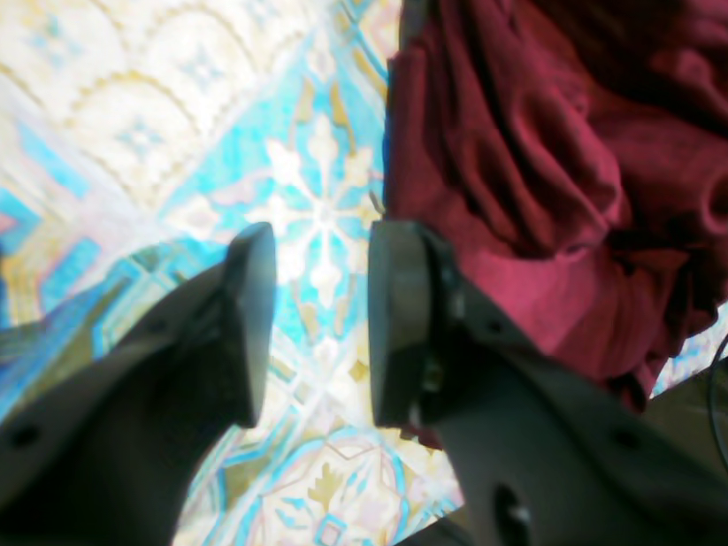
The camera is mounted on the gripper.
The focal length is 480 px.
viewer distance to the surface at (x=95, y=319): 126 mm
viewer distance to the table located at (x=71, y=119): 118 mm
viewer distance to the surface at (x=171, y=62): 132 mm
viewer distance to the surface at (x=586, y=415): 65 mm
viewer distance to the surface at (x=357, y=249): 183 mm
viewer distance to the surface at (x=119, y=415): 64 mm
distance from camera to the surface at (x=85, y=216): 123 mm
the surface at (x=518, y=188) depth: 180 mm
